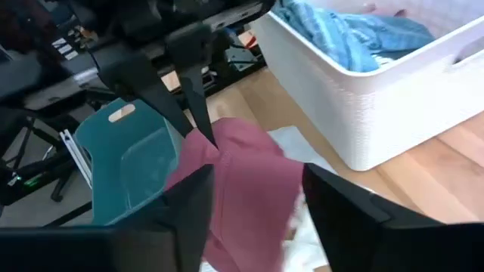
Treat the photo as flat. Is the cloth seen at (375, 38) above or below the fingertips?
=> above
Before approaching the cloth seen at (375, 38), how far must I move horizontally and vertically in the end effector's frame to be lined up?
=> 0.194 m right / 0.065 m up
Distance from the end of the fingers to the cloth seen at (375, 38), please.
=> 0.371 m
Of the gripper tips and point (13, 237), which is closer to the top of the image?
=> the gripper tips
